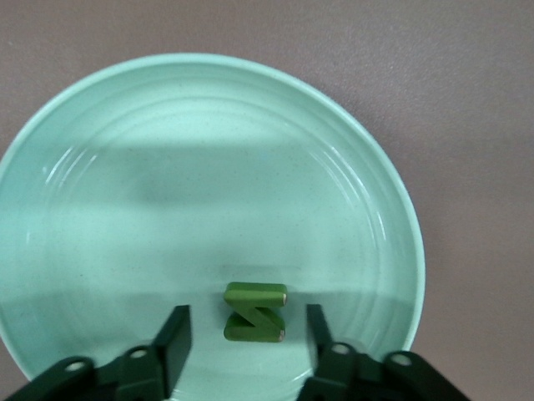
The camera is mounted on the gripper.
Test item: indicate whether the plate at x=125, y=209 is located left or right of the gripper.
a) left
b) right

a)

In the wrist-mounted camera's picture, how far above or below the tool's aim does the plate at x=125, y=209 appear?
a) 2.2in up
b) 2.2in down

a)

